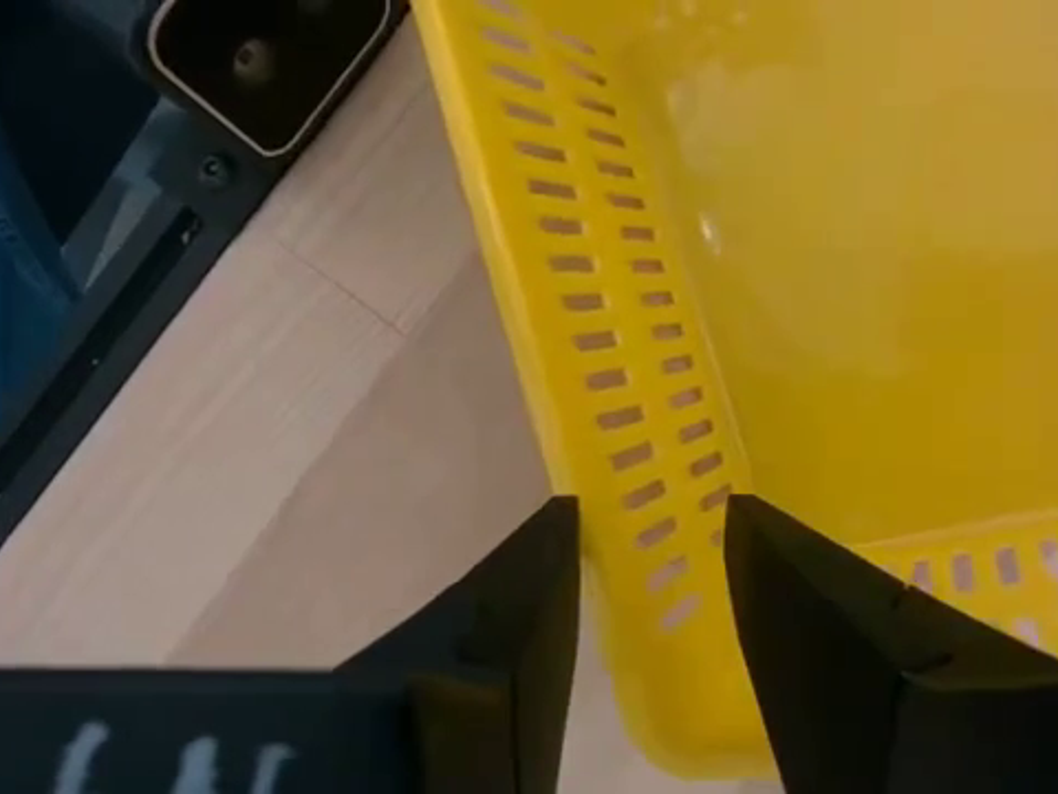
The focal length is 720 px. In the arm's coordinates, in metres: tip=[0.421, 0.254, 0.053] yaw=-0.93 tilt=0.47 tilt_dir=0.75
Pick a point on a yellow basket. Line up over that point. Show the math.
Yellow basket: at (880, 228)
Going straight down, the gripper lands at: (650, 523)
Offset right in the picture ≈ 0.048 m
Offset up in the picture ≈ 0.056 m
Picture right, in the arm's axes = (cos(yaw), sin(yaw)) = (cos(-0.93), sin(-0.93)) = (0.598, -0.802)
Picture up, in the arm's axes = (-sin(yaw), cos(yaw)) = (0.802, 0.598)
Move = offset right × picture right + offset up × picture up = 0.048 × (0.598, -0.802) + 0.056 × (0.802, 0.598) = (0.074, -0.005) m
Goal = tip + move = (0.421, 0.254) + (0.074, -0.005) = (0.495, 0.249) m
Distance to move = √(0.074² + (-0.005)²) = 0.074 m
Lined up to begin with (within 0.02 m)? 0.074 ≥ 0.02, so no
